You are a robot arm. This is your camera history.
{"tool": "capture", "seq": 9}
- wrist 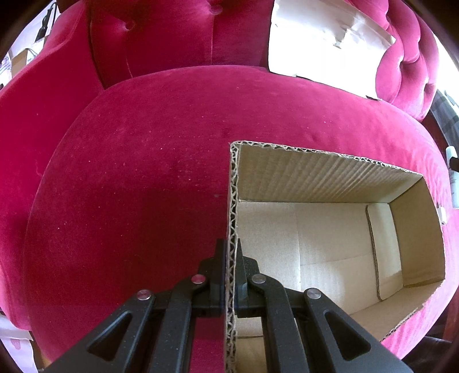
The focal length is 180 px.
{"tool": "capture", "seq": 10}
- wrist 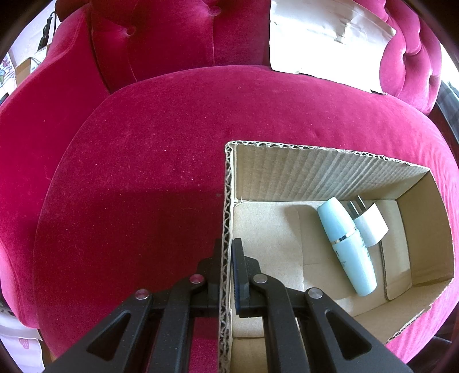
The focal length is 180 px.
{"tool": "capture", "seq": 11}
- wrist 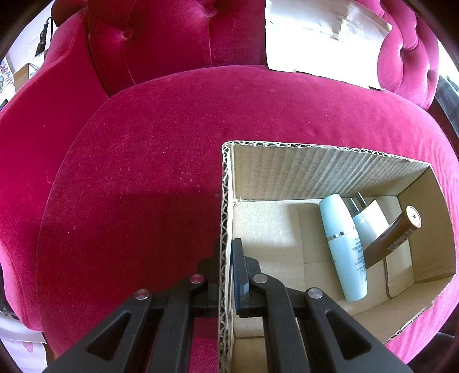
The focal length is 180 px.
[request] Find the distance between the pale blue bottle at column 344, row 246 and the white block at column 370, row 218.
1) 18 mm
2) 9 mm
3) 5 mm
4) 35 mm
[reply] 4) 35 mm
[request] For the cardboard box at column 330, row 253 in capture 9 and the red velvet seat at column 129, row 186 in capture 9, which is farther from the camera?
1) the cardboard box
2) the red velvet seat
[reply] 2) the red velvet seat
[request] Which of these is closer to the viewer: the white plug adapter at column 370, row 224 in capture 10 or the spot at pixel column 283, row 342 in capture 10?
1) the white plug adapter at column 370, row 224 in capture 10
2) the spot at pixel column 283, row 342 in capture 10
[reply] 2) the spot at pixel column 283, row 342 in capture 10
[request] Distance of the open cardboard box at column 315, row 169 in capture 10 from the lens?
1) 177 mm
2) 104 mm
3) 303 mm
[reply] 2) 104 mm
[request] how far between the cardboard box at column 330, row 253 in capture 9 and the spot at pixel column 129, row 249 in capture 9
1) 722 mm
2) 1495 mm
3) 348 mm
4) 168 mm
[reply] 4) 168 mm
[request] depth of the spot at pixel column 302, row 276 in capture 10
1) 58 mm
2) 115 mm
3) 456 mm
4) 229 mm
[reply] 2) 115 mm
